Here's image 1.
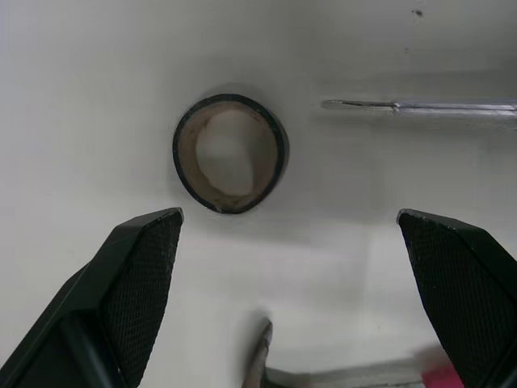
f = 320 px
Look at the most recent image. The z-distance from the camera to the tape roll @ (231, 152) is 4.9 in.
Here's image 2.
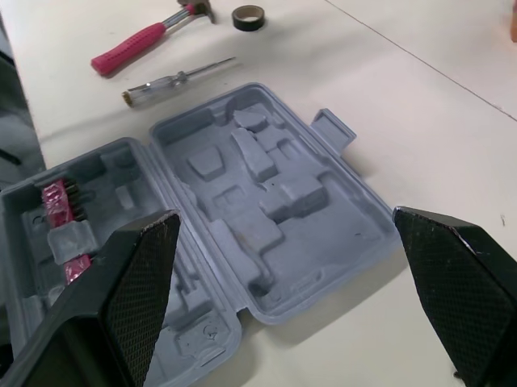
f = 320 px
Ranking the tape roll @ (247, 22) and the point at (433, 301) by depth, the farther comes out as the tape roll @ (247, 22).
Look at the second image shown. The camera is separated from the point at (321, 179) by 9.8 in.
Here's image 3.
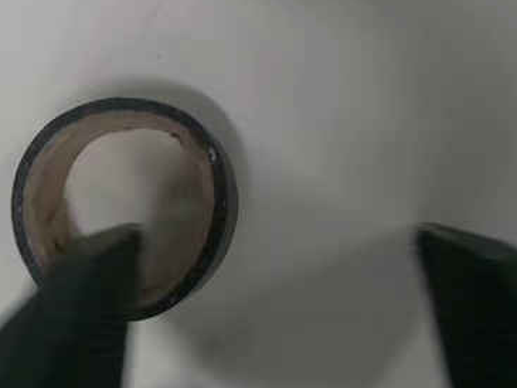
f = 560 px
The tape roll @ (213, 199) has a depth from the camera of 4.1 in.
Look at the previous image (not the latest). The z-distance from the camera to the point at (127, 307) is 2.5 in.
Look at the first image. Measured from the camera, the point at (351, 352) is 5.2 in away.
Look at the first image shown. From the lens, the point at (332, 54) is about 4.3 in away.
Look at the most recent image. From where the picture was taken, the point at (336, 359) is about 4.2 in away.
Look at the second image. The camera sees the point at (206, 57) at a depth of 14.5 in.
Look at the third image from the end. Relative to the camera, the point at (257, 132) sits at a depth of 4.7 in.
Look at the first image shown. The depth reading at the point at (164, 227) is 3.5 in.
